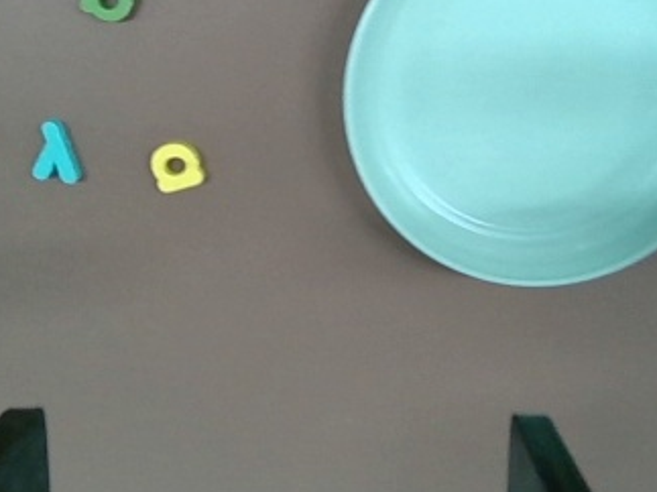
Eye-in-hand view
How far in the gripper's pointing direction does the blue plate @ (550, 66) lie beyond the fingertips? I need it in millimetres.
246
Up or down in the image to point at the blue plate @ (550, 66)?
up
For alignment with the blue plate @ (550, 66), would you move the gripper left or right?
right
